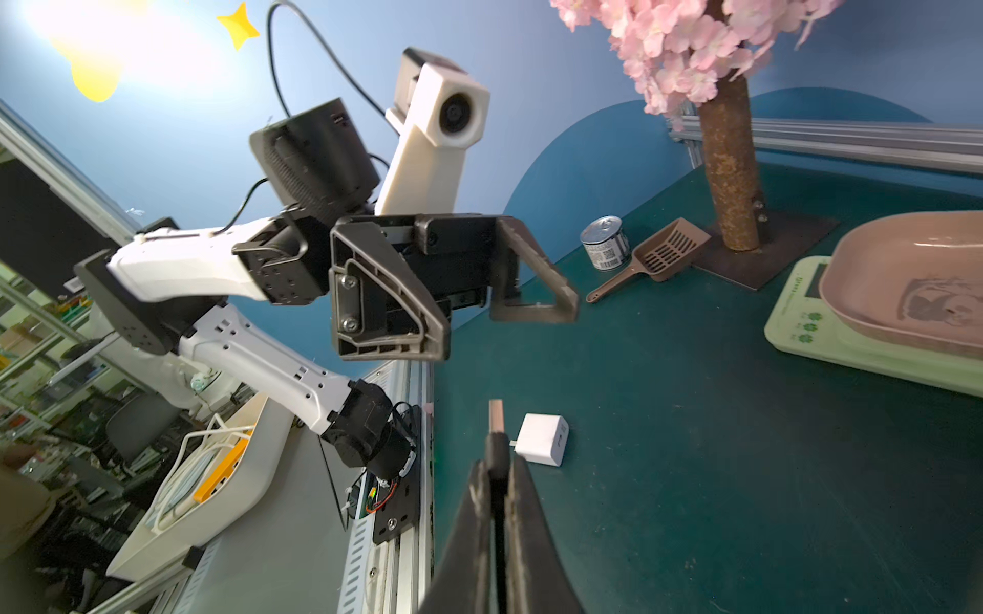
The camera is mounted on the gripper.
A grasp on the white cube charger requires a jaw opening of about 6 centimeters.
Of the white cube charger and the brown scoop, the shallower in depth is the white cube charger.
